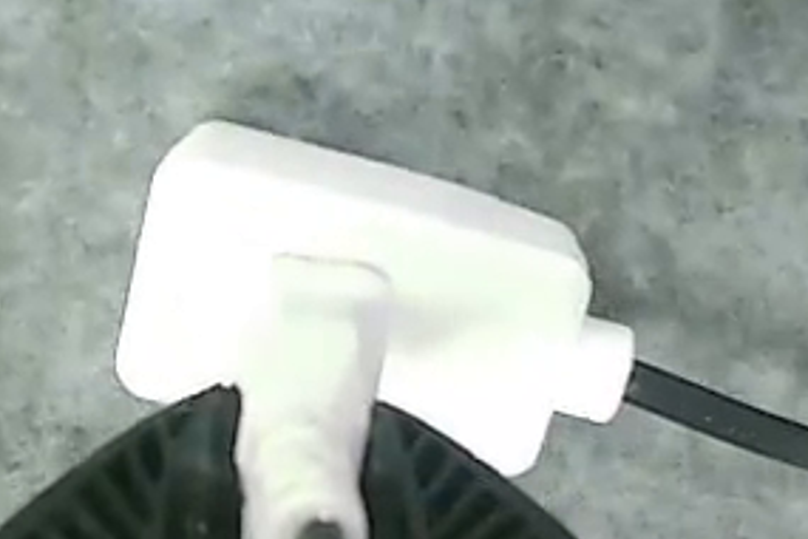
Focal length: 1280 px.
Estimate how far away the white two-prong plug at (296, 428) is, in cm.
13.0
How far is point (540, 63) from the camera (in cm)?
14.8
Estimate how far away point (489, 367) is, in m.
0.148
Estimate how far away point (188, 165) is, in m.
0.147
